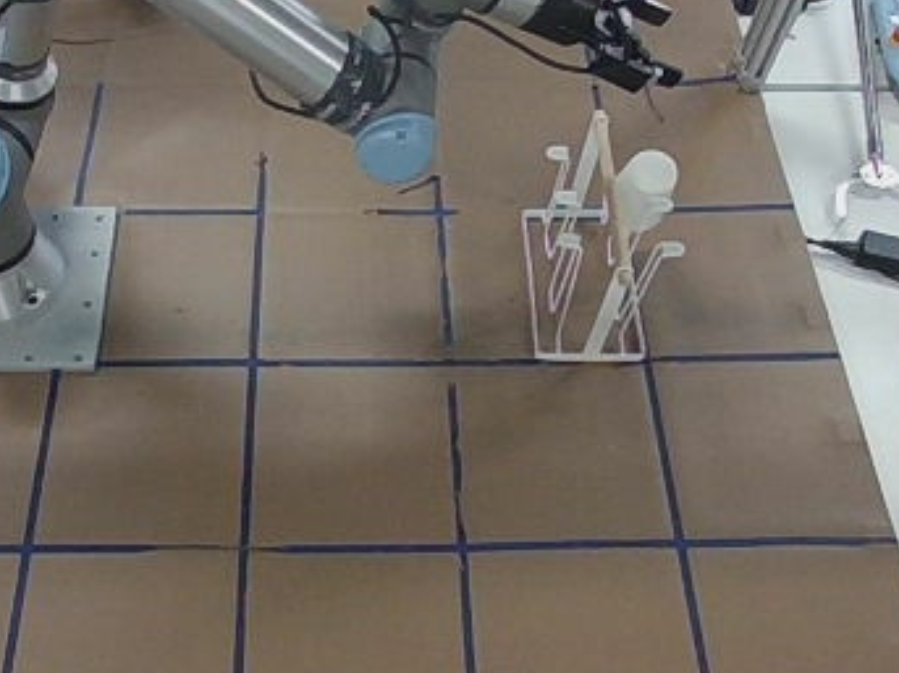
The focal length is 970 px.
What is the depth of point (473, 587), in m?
1.038
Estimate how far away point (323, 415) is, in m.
1.146
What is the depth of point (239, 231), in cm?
128.1
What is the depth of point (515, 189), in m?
1.313
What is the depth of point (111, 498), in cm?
109.5
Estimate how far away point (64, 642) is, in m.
1.013
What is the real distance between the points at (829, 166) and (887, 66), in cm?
21.9
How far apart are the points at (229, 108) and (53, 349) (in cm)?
46.1
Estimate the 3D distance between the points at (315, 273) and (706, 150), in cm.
58.0
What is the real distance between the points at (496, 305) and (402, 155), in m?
0.354
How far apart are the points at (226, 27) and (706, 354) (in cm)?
69.8
